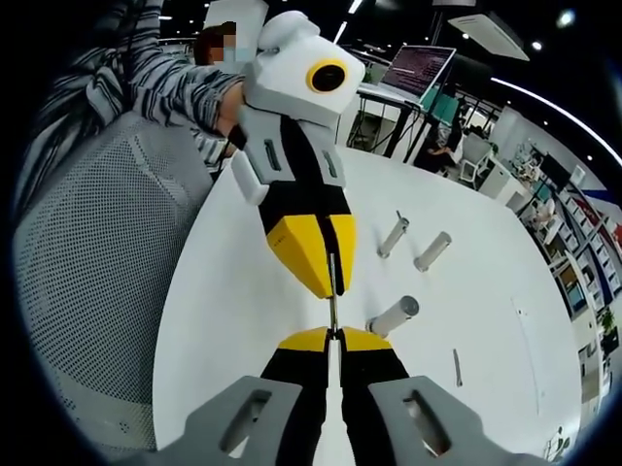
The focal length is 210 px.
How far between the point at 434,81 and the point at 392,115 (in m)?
1.469

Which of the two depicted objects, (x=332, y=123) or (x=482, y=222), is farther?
(x=482, y=222)

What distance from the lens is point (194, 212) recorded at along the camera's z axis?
25.5 centimetres

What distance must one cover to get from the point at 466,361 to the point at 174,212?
42.5 centimetres

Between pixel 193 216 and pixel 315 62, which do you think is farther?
pixel 193 216

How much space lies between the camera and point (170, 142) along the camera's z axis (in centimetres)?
19.6

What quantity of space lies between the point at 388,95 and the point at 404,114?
0.261 metres

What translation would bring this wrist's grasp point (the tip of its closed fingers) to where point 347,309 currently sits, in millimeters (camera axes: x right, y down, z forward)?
(21, 14, 83)

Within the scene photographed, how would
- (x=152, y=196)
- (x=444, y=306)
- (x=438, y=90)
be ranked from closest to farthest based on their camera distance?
1. (x=152, y=196)
2. (x=444, y=306)
3. (x=438, y=90)

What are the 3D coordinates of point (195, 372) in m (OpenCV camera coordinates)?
(-0.112, 0.118, 0.125)

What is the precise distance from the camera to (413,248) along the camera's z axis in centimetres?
30.1

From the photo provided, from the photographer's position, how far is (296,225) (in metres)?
0.105

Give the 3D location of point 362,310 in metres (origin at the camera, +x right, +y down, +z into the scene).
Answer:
(0.043, 0.078, 0.211)

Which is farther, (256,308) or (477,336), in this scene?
(477,336)

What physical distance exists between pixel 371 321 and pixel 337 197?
0.141 m

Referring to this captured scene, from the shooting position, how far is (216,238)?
226 millimetres

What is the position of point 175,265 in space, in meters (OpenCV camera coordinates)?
(-0.190, 0.035, 0.213)

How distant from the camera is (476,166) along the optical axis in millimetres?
1831

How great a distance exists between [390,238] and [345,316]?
113 mm

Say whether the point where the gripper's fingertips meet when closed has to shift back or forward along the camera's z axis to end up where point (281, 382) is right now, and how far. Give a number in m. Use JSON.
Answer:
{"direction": "back", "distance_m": 0.072}

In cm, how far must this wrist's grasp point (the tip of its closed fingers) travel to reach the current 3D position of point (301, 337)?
3.7

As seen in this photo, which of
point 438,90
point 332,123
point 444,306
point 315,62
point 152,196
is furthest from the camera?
point 438,90

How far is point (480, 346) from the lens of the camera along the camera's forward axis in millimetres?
201

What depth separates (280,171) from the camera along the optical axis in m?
0.111

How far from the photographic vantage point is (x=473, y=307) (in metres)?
0.247

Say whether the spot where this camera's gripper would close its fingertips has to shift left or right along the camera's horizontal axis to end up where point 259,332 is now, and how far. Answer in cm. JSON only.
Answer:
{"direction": "left", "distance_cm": 6.4}

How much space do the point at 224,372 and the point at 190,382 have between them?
0.036 m
